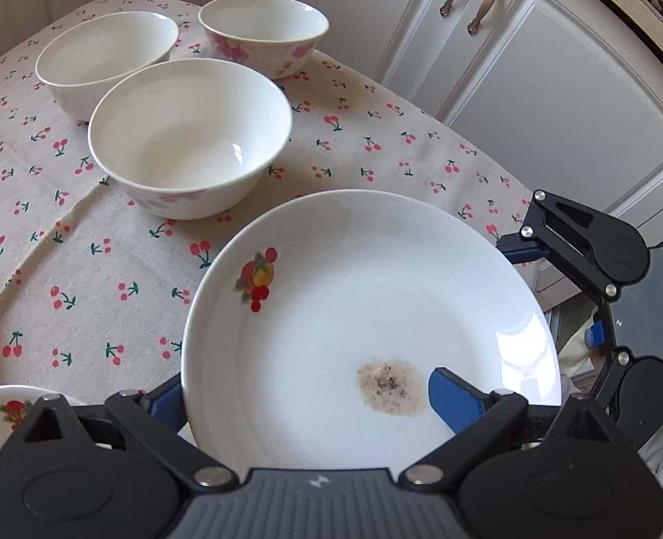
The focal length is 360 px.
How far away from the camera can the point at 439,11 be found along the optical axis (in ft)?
1.679

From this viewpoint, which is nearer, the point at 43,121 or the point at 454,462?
the point at 454,462

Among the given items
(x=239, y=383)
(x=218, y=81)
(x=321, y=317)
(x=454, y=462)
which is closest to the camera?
(x=454, y=462)

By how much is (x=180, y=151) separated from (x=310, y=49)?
5.33 inches

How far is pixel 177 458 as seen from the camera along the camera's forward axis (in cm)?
6.1

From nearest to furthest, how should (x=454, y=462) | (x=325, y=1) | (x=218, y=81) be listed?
1. (x=454, y=462)
2. (x=218, y=81)
3. (x=325, y=1)

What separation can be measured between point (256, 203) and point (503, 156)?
2.093 feet

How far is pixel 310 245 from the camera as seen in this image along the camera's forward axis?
16.0 centimetres

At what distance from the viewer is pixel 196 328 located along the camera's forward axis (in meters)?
0.126

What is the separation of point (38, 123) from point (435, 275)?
31.1 centimetres

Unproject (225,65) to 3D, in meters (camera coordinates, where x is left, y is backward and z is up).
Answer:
(0.065, -0.193, 0.129)

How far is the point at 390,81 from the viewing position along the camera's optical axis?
2.220 ft

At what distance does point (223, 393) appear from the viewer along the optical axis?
0.126 meters

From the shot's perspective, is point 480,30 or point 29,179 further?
point 480,30

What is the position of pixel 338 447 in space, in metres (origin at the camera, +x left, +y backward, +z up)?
(-0.003, -0.140, -0.076)

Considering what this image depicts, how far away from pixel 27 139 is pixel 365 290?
10.78 inches

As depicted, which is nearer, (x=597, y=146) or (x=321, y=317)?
(x=321, y=317)

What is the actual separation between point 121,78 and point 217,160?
0.088 meters

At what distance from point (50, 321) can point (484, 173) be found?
35.1 cm

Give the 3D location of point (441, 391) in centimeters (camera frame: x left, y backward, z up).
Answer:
(-4.4, -13.2, -4.8)

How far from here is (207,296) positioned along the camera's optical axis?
0.133 m

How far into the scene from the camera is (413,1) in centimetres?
51.9

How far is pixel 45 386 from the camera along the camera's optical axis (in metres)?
0.135
